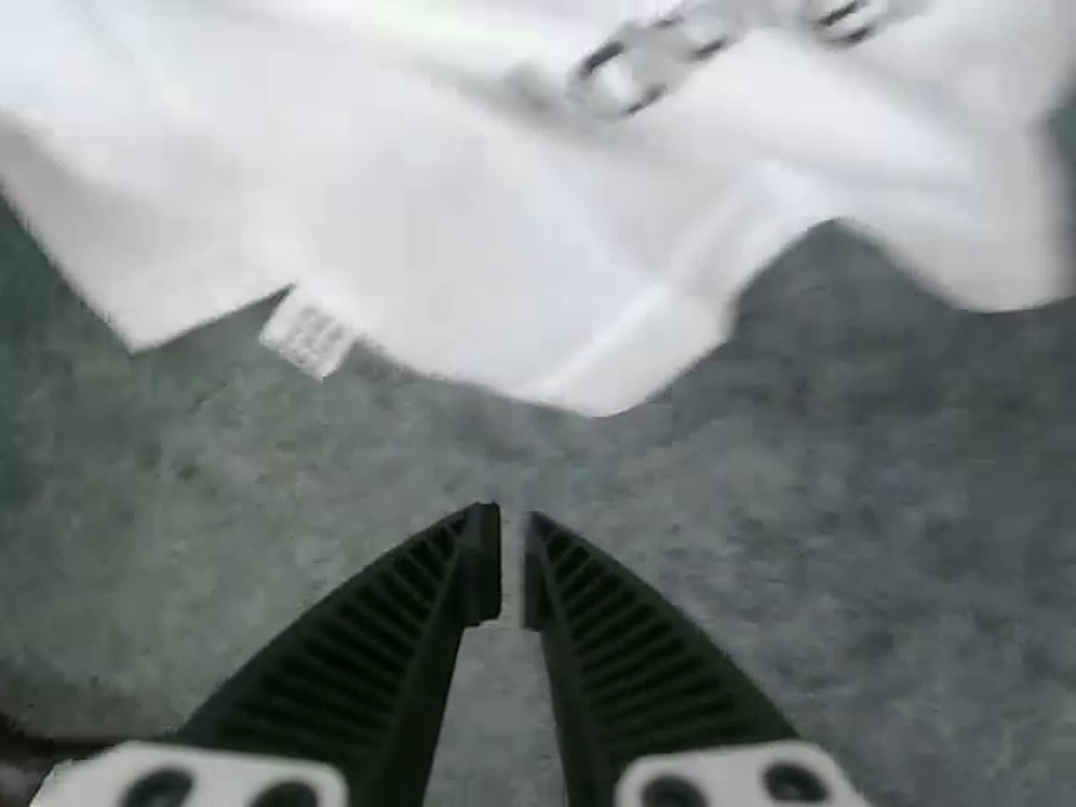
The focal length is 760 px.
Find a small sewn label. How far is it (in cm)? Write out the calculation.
Position in the image: (308, 333)
Edge pixels: (273, 311), (341, 360)
Size in pixels = √((341 − 273)² + (360 − 311)²) = 84 px
Real size ≈ 1.9 cm
Distance = focal length × real size ÷ size in pixels = 760 × 1.9 ÷ 84 = 17.2 cm
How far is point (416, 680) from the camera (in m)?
0.093
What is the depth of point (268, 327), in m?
0.181
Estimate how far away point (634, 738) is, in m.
0.082
